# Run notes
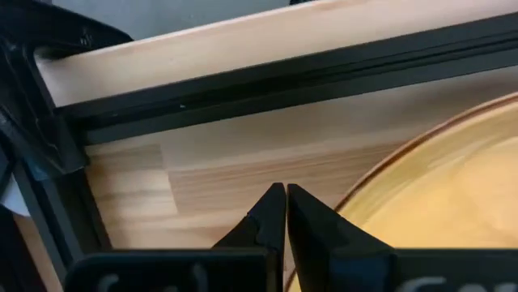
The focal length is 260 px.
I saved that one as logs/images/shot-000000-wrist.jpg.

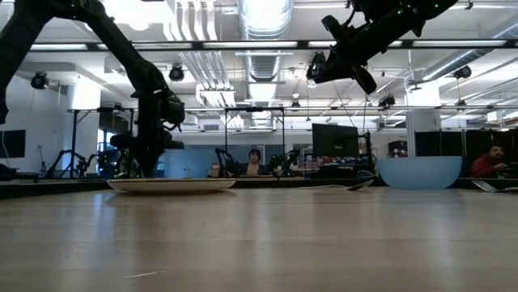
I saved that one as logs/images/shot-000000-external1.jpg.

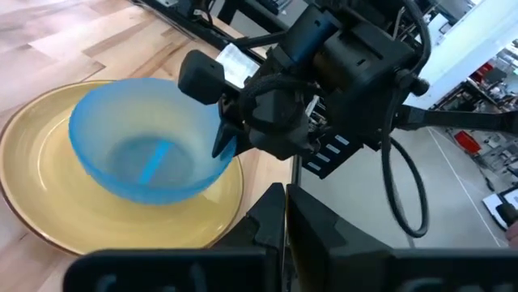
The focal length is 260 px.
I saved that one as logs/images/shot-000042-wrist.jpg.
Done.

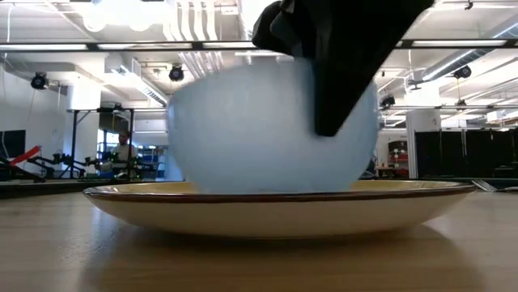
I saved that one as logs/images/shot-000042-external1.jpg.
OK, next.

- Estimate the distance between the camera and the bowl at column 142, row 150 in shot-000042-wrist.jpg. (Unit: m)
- About 0.362 meters.
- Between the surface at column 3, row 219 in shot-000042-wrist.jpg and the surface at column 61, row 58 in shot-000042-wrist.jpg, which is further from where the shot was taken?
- The surface at column 61, row 58 in shot-000042-wrist.jpg.
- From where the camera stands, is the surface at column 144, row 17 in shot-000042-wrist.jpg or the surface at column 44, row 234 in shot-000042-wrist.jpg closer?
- The surface at column 44, row 234 in shot-000042-wrist.jpg.
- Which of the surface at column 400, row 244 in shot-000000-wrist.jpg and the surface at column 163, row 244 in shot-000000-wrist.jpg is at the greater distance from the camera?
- The surface at column 163, row 244 in shot-000000-wrist.jpg.
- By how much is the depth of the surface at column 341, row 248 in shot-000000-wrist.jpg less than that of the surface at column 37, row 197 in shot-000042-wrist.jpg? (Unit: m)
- 0.206 meters.
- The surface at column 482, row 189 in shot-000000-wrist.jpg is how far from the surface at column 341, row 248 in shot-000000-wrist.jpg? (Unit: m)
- About 0.119 meters.
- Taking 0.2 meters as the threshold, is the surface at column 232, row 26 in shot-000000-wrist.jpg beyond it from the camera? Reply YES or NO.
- NO.
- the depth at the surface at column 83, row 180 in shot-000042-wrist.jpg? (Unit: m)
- About 0.300 meters.
